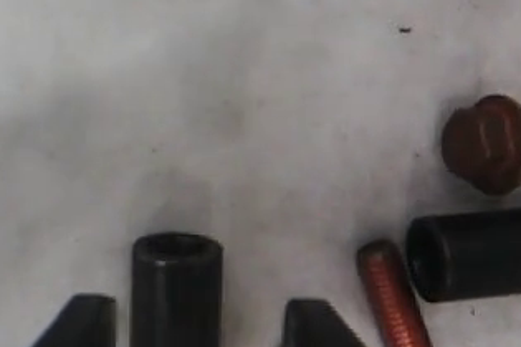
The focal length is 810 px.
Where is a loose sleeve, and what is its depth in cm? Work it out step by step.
Pixel: (176, 331)
Edge pixels: (129, 330), (221, 333)
Size in pixels = √((221 - 129)² + (333 - 330)²) = 92 px
True size ≈ 1.8 cm
Distance from the camera = focal length · true size / size in pixels = 810 · 1.8 / 92 = 15.8 cm
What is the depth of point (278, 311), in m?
0.17
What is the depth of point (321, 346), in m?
0.10
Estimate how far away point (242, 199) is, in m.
0.16
